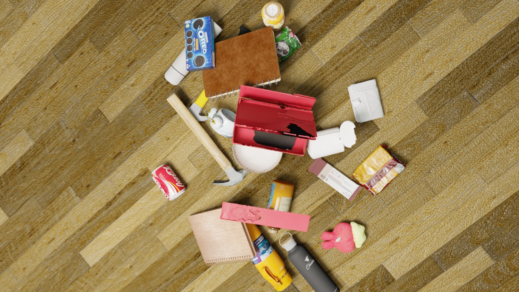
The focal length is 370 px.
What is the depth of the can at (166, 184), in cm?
115.1
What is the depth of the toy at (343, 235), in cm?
109.5
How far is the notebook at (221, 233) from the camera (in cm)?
110.8
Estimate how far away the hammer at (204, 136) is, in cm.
112.6
